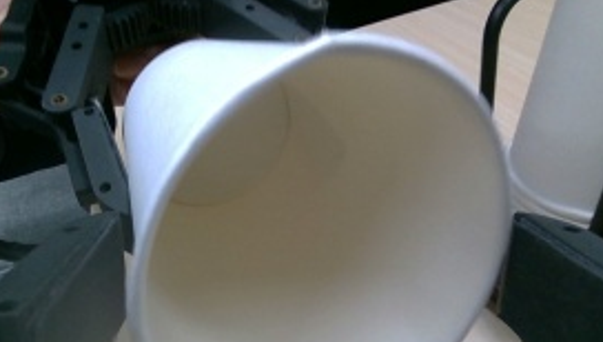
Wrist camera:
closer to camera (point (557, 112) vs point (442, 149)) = point (442, 149)
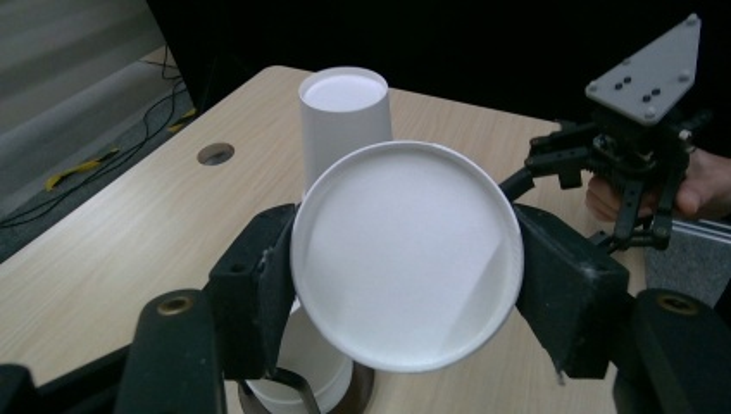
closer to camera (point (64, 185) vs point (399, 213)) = point (399, 213)
